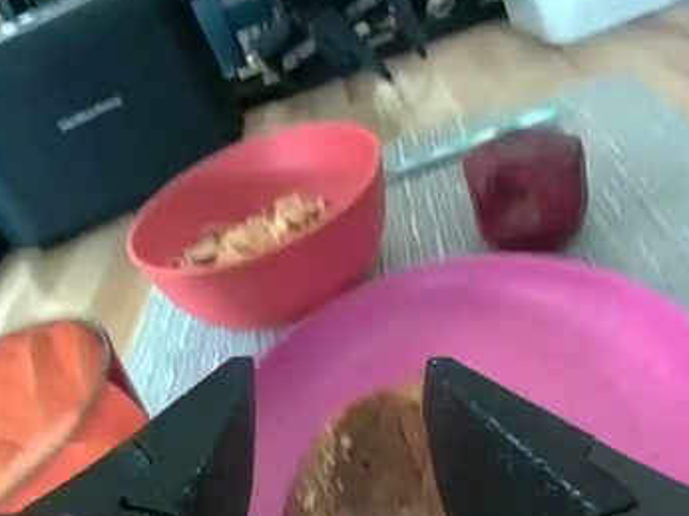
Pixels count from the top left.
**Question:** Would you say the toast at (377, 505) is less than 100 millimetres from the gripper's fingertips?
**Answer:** No.

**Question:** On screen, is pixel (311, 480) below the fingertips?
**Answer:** Yes.

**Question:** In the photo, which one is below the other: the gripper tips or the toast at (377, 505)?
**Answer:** The toast at (377, 505).

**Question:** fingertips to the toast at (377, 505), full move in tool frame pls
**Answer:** 23 millimetres to the right, 100 millimetres down and 90 millimetres forward.

